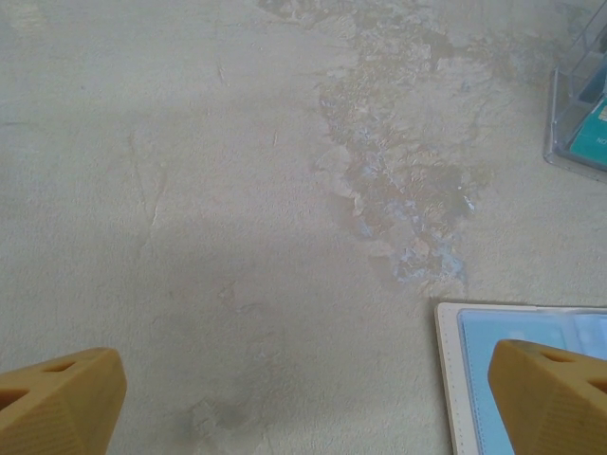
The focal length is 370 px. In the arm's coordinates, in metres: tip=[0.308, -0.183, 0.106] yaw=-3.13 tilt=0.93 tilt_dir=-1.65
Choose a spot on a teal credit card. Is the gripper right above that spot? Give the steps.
Teal credit card: pixel (589, 146)
Going straight down, the gripper lands at: (280, 384)
Gap right in the image: about 0.195 m
Gap up in the image: about 0.142 m
Image right, in the arm's axes = (cos(yaw), sin(yaw)) = (cos(-3.13), sin(-3.13)) = (-1.000, -0.012)
Image up, in the arm's axes = (-sin(yaw), cos(yaw)) = (0.012, -1.000)
Move = gap right * image right + gap up * image up = 0.195 * (-1.000, -0.012) + 0.142 * (0.012, -1.000) = (-0.193, -0.144) m
Goal = tip + move = (0.308, -0.183) + (-0.193, -0.144) = (0.115, -0.327) m
Length of the move = sqrt((-0.193)^2 + (-0.144)^2) = 0.241 m
Lined up (within 0.02 m)? 0.241 >= 0.02, so no
